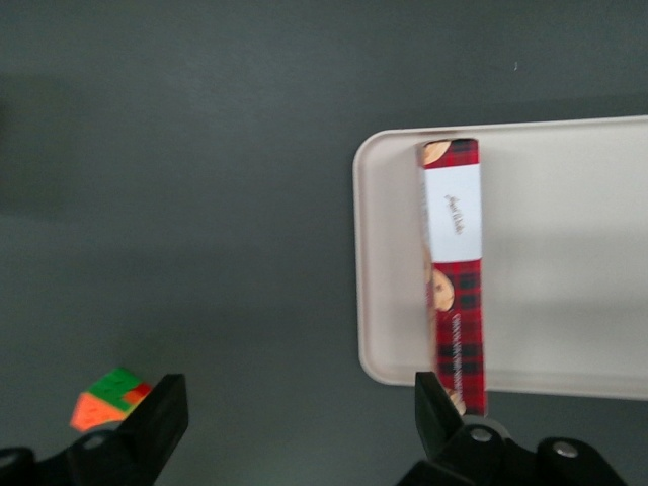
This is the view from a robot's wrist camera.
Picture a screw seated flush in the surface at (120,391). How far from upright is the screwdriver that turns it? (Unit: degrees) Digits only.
83
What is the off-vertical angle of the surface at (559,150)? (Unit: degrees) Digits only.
90
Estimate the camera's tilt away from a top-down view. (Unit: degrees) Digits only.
17
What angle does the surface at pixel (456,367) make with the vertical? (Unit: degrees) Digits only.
87
